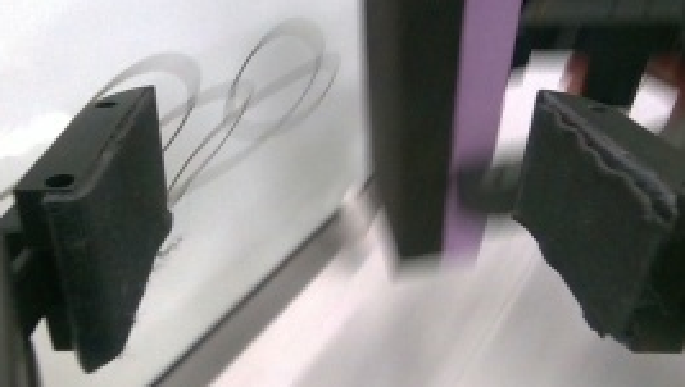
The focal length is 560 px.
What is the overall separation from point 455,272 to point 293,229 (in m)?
0.098

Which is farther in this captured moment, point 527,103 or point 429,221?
point 527,103

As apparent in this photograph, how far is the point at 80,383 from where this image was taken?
17.8 cm

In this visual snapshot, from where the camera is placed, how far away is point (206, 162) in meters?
0.212

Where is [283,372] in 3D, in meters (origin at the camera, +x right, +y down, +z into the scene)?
(-0.026, 0.077, 0.239)

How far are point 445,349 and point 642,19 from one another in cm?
16.0

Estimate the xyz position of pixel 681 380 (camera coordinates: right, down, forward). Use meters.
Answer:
(0.166, 0.092, 0.284)

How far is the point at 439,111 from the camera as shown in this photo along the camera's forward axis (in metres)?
0.155

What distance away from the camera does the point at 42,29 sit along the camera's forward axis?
165mm

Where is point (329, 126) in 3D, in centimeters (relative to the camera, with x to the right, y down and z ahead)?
(-0.6, -3.2, 26.3)

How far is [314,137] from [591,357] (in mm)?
173

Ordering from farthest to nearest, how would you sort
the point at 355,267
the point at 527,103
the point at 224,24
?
the point at 527,103 > the point at 355,267 > the point at 224,24

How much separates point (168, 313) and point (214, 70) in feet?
0.308

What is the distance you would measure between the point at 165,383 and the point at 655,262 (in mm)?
198

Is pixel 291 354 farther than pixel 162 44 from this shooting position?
Yes

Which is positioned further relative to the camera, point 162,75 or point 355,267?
point 355,267

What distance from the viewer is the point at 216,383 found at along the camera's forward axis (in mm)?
230

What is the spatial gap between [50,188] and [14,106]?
0.111 m

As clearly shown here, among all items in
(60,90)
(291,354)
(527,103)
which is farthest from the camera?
(527,103)

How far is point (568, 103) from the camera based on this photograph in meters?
0.100

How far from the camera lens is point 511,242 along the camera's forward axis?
319 mm

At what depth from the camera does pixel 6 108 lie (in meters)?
0.159

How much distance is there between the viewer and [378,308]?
271 mm
